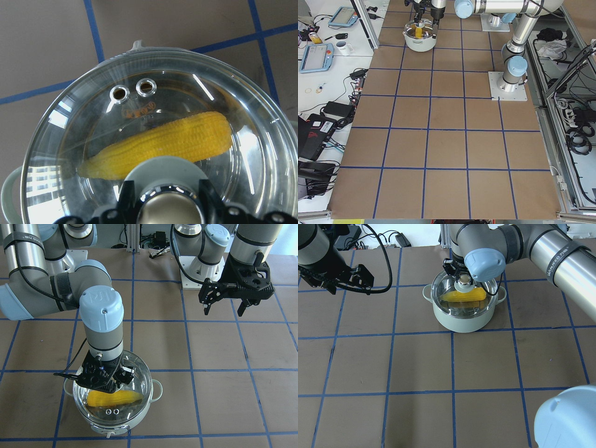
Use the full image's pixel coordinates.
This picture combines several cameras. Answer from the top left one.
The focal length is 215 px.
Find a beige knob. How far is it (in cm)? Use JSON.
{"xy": [170, 213], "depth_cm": 12.4}
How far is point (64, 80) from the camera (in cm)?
32.0
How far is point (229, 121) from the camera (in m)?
0.229
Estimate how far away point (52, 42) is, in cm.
32.0
